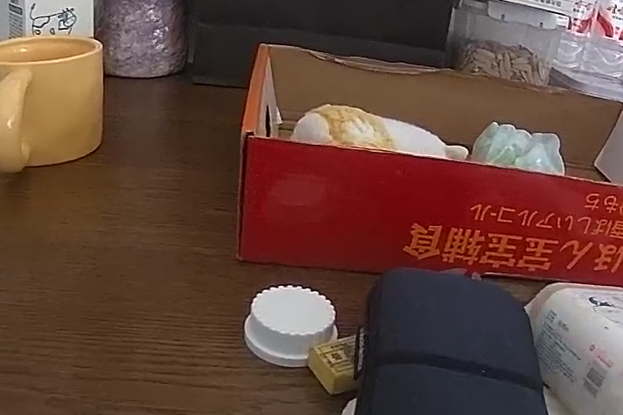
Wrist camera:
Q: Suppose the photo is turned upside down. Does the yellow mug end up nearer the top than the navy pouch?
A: No
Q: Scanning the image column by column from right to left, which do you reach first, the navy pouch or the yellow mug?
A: The navy pouch
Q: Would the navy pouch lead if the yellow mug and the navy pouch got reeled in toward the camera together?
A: Yes
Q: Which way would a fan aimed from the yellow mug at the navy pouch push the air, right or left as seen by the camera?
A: Right
